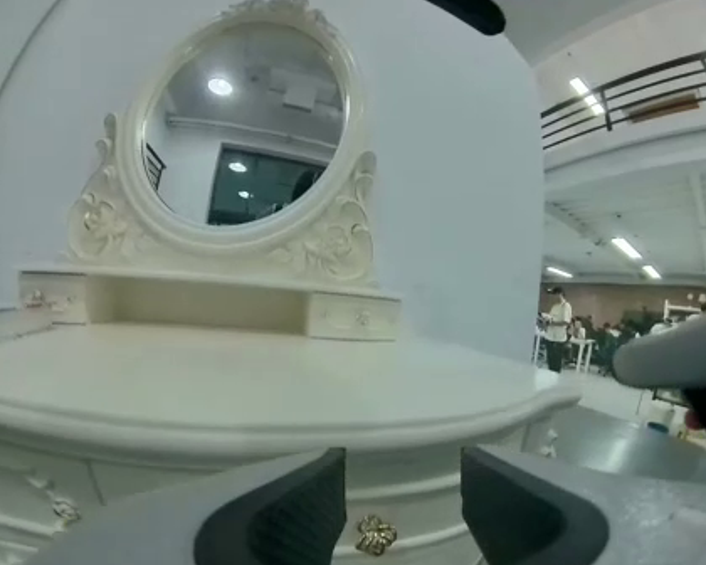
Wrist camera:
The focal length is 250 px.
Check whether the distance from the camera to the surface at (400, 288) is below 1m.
Yes.
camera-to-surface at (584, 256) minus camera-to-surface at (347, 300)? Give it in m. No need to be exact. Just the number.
3.24
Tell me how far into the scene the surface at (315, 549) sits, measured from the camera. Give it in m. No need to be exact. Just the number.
0.06
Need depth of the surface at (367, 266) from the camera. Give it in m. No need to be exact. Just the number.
0.58
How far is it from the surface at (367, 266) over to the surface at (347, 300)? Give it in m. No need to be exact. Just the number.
0.15
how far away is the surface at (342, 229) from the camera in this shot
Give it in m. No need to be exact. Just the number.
0.57
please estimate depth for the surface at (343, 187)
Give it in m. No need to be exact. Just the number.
0.57
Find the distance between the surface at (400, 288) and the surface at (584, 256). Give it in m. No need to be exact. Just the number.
5.27
